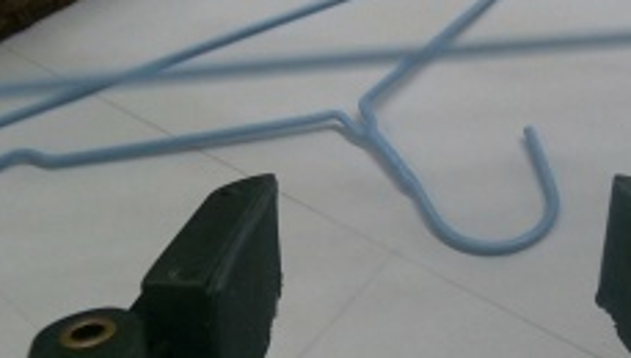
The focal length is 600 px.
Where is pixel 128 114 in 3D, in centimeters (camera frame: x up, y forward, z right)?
(3.1, 29.7, -8.7)

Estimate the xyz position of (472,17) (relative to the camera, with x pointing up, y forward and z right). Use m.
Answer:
(0.084, 0.306, 0.082)

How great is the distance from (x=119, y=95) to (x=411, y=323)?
0.20 meters

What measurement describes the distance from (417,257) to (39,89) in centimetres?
22.5

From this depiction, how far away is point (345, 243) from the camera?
8.43 inches

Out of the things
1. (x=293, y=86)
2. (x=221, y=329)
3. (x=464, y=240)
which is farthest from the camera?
(x=293, y=86)

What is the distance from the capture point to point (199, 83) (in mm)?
306

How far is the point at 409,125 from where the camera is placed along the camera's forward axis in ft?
0.84

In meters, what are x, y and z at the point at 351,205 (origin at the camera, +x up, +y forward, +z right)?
(-0.010, 0.228, 0.014)

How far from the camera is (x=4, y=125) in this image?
1.009 feet

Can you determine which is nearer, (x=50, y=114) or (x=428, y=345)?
(x=428, y=345)

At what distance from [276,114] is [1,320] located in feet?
0.44

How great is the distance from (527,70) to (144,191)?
0.578 ft

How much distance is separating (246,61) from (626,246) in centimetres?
25.0

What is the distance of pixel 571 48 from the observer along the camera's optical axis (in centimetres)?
27.4

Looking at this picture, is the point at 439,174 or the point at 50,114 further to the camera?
the point at 50,114

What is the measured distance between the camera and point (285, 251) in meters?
0.22

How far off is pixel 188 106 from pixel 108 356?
237mm

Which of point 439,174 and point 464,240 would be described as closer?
point 464,240

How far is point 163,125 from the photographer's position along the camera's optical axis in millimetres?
286

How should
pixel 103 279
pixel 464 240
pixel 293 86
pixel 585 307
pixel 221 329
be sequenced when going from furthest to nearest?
pixel 293 86 → pixel 103 279 → pixel 464 240 → pixel 585 307 → pixel 221 329

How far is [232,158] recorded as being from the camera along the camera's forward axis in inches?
10.22

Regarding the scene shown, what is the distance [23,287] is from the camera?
0.23 metres
